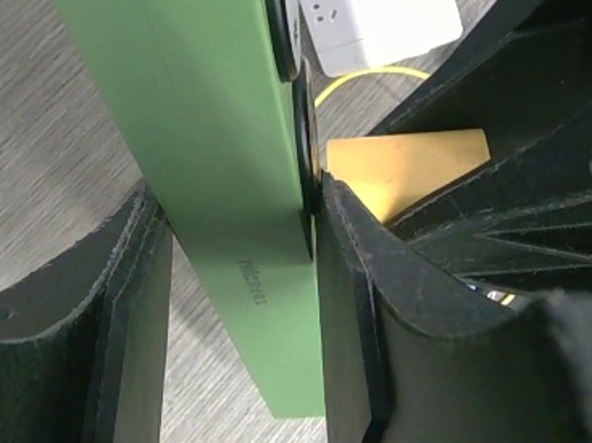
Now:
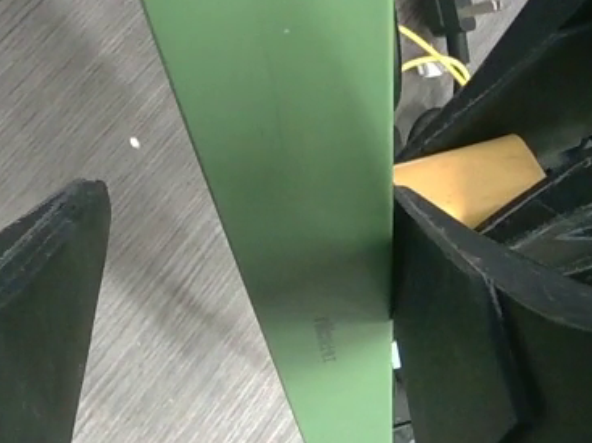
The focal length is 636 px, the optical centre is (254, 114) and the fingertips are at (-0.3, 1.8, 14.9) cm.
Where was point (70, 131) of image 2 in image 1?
[114, 174]
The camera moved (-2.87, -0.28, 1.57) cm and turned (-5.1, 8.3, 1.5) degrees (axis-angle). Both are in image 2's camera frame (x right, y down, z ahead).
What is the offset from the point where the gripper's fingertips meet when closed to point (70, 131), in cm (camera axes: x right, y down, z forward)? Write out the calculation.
In image 1: (114, 174)
Lens distortion: small
Corrected for the turn = (114, 174) rotated by (5.1, -8.3, -1.5) degrees = (15, 124)
Disparity in x = 15 - 70 = -55 px
Pixels from centre = 15 - 254 = -239 px
Depth = (focal length · move right - pixels from centre · move ahead) / disparity = (636 · (-2.87) - (-239) · 1.57) / (-55) = (-1825.32 - (-375.23)) / (-55) = -1450.09 / (-55) = 26.4 cm
Right of the camera = (x - centre x) · depth / focal length = (70 - 254) · 26.4 / 636 = -7.6 cm
Down from the camera = (y - centre y) · depth / focal length = (131 - 114) · 26.4 / 636 = 0.7 cm
From the fingertips = (right, down, depth) - fingertips = (-7.6, 0.7, 26.4) - (-0.3, 1.8, 14.9) = (-7.3, -1.1, 11.5) cm
Would closing now pinch that exact spot? no
